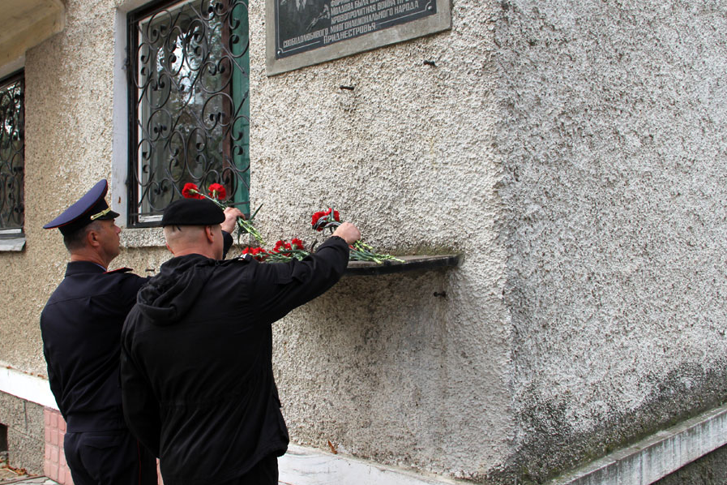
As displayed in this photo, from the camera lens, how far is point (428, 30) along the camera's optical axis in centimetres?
273

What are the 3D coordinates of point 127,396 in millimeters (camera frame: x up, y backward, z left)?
(-547, -2537, 842)

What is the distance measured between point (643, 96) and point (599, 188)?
24.5 inches

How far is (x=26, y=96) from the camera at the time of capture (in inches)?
206

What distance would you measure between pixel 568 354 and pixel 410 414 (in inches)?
25.6

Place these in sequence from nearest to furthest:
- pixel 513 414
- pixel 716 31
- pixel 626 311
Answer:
pixel 513 414, pixel 626 311, pixel 716 31

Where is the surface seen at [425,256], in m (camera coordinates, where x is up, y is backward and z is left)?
(-0.05, -2.67, -0.23)

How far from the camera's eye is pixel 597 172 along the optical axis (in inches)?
119

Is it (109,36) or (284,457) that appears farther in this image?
(109,36)

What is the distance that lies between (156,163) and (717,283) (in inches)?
126

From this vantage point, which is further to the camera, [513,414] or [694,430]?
[694,430]

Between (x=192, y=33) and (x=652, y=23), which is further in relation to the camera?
(x=192, y=33)

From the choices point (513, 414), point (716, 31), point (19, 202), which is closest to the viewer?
point (513, 414)

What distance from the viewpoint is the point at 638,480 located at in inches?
118

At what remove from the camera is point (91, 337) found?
9.44 feet

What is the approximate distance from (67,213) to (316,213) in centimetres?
110

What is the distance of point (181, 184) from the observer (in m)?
4.10

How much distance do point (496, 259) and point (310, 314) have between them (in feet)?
3.25

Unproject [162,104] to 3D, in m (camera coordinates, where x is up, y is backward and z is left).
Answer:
(0.84, -4.26, 1.22)

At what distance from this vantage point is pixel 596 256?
2985mm

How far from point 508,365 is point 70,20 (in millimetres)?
3925

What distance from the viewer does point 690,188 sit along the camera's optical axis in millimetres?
3613

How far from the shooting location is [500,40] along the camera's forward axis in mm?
2596
